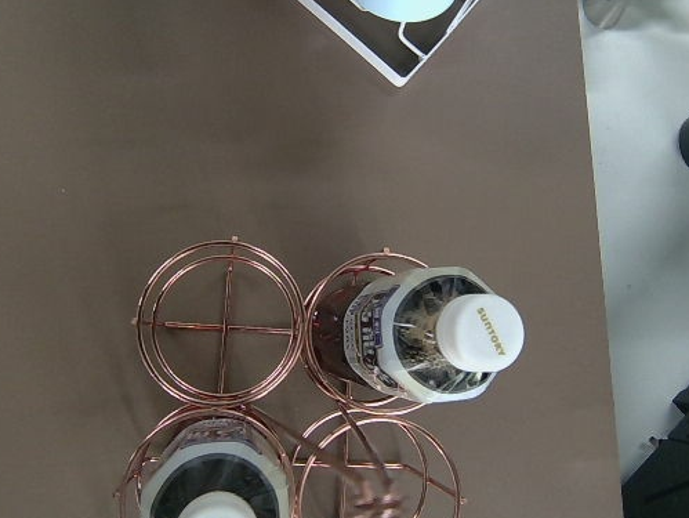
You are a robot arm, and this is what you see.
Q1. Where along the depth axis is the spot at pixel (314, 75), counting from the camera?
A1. about 48 centimeters

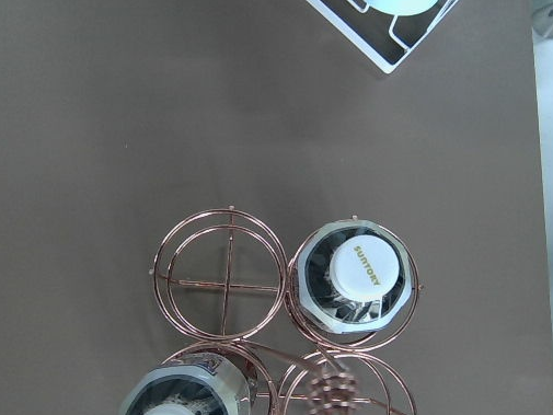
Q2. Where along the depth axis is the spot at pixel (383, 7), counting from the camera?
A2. about 41 centimeters

